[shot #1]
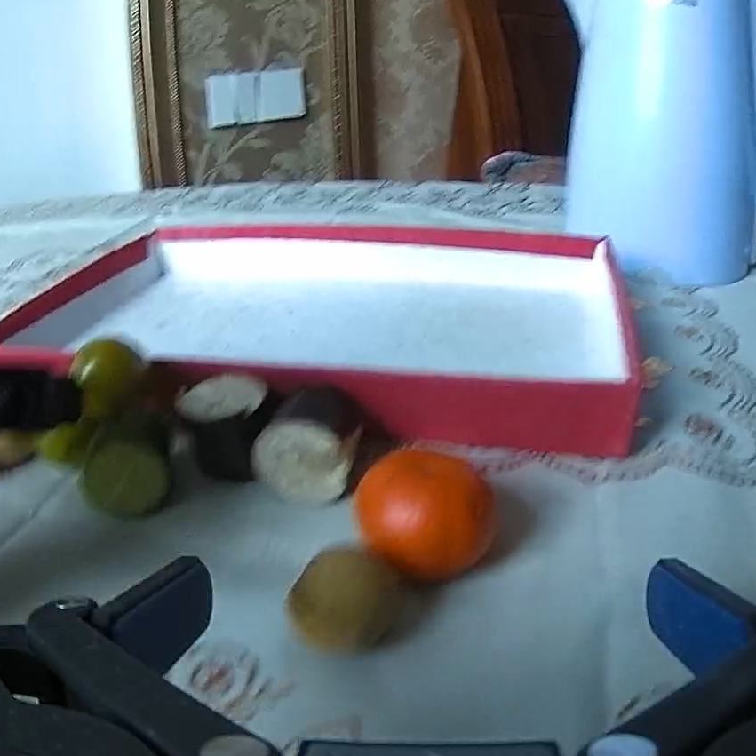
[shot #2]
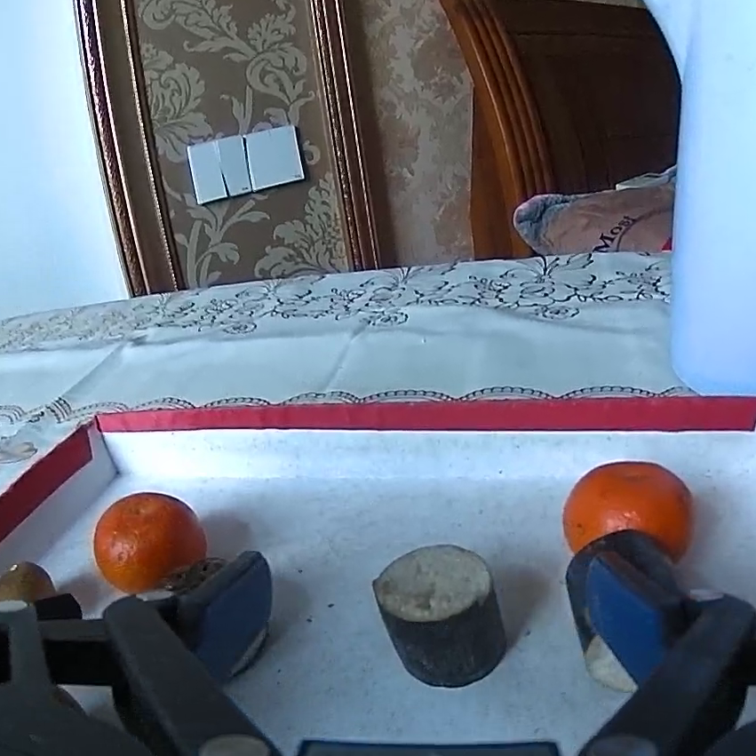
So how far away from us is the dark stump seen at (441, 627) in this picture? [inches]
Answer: The camera is 6.5 inches from the dark stump seen at (441, 627).
